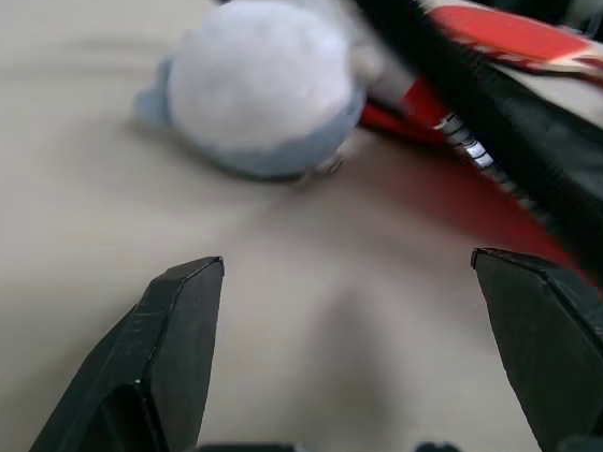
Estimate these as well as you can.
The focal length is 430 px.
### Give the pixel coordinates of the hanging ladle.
This image doesn't seem to have a hanging ladle in it.

### I'd like the distance from the camera to the surface at column 207, row 146.
approximately 15.7 cm

